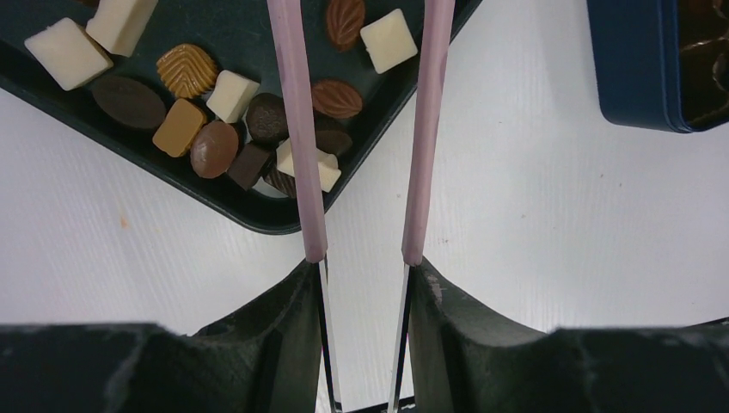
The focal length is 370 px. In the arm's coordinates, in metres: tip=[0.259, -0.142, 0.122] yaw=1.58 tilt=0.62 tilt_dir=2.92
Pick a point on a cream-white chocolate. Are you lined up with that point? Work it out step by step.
Cream-white chocolate: at (67, 52)
Spot straight below the gripper: (340, 190)
Offset right in the picture ≈ -0.140 m
Offset up in the picture ≈ 0.084 m
Picture right, in the arm's axes = (cos(yaw), sin(yaw)) = (cos(1.58), sin(1.58)) = (-0.009, 1.000)
Picture up, in the arm's axes = (-sin(yaw), cos(yaw)) = (-1.000, -0.009)
Move = offset right · picture right + offset up · picture up = -0.140 · (-0.009, 1.000) + 0.084 · (-1.000, -0.009) = (-0.083, -0.141) m
Goal = tip + move = (0.259, -0.142) + (-0.083, -0.141) = (0.176, -0.283) m
Distance to move = √((-0.083)² + (-0.141)²) = 0.164 m
Lined up (within 0.02 m)? 0.164 ≥ 0.02, so no
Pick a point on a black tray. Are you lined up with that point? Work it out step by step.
Black tray: at (223, 25)
Spot straight below the gripper: (340, 190)
Offset right in the picture ≈ -0.065 m
Offset up in the picture ≈ 0.102 m
Picture right, in the arm's axes = (cos(yaw), sin(yaw)) = (cos(1.58), sin(1.58)) = (-0.009, 1.000)
Picture up, in the arm's axes = (-sin(yaw), cos(yaw)) = (-1.000, -0.009)
Move = offset right · picture right + offset up · picture up = -0.065 · (-0.009, 1.000) + 0.102 · (-1.000, -0.009) = (-0.101, -0.066) m
Goal = tip + move = (0.259, -0.142) + (-0.101, -0.066) = (0.158, -0.208) m
Distance to move = √((-0.101)² + (-0.066)²) = 0.121 m
Lined up (within 0.02 m)? 0.121 ≥ 0.02, so no
